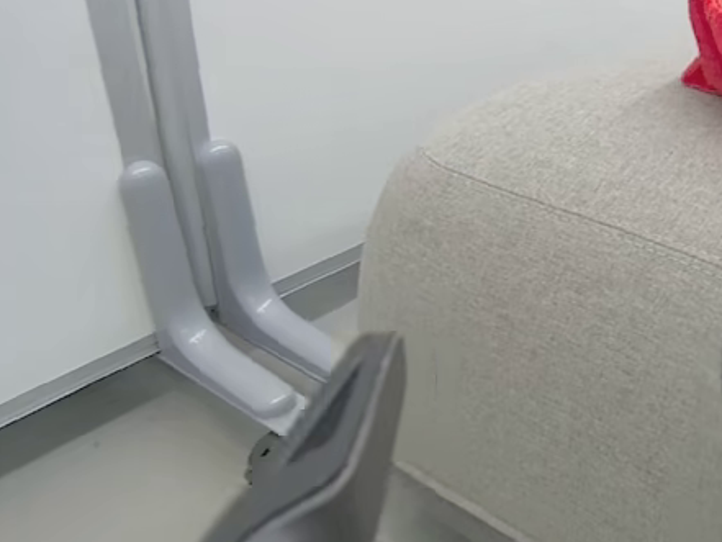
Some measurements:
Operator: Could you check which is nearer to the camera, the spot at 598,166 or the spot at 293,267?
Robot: The spot at 598,166.
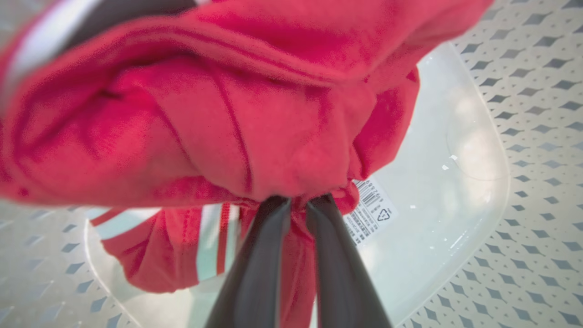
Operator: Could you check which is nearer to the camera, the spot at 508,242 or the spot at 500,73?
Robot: The spot at 500,73.
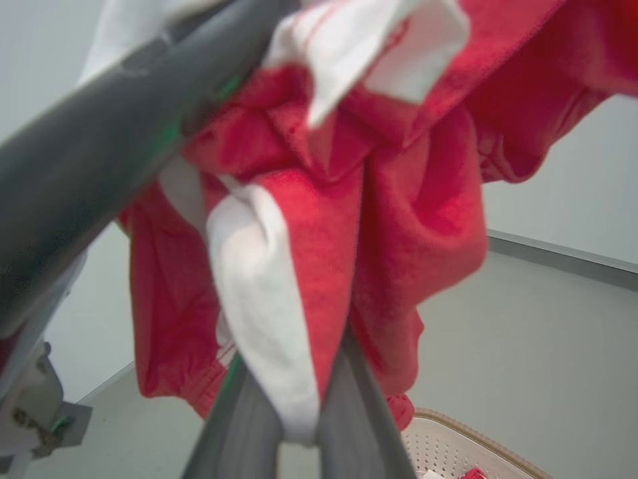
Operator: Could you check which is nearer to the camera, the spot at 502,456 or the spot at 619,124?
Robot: The spot at 502,456.
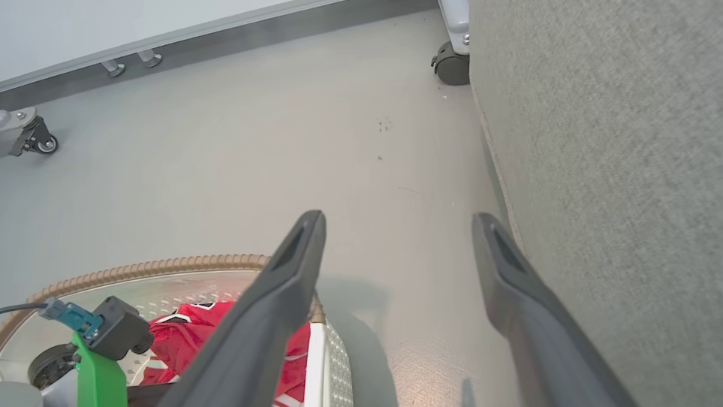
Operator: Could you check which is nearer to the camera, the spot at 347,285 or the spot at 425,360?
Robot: The spot at 425,360.
